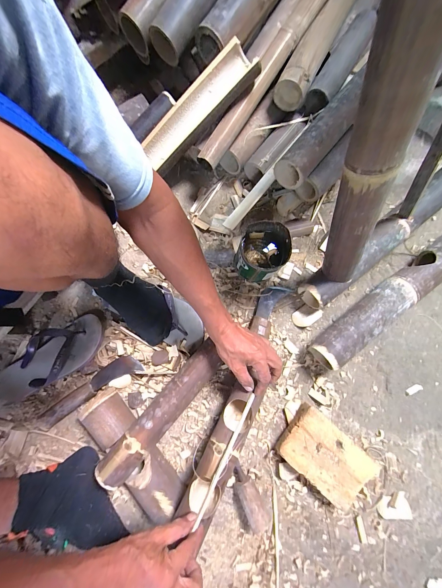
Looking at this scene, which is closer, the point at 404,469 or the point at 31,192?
the point at 31,192

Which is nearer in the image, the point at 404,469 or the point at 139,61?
the point at 404,469

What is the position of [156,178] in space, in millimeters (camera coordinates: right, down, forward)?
(-79, -141, 296)

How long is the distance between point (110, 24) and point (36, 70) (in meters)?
0.653

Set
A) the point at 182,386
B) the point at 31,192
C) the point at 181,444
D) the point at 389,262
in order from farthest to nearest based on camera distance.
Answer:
the point at 389,262, the point at 181,444, the point at 182,386, the point at 31,192

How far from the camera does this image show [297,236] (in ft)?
1.954

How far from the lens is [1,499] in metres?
0.373

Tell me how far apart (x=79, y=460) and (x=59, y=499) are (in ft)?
0.197

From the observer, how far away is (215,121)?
1.740ft

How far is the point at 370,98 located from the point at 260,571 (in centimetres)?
75.7

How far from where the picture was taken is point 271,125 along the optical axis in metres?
0.579

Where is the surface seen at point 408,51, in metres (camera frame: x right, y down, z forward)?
(0.157, -0.204, 0.212)

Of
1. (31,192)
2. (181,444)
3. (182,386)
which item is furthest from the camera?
(181,444)

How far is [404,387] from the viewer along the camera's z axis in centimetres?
51.1

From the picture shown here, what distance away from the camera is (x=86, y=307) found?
56.1cm

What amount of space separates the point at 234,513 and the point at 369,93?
68.6cm

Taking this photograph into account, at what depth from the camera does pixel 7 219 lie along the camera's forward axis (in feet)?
0.360

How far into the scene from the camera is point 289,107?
57.9 cm

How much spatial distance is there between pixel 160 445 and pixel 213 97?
76.2 cm

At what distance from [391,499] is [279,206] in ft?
2.164

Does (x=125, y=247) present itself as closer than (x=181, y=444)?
No

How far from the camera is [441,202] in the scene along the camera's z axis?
53.2 cm

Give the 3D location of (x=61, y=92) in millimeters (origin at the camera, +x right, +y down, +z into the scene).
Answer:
(-104, -131, 158)
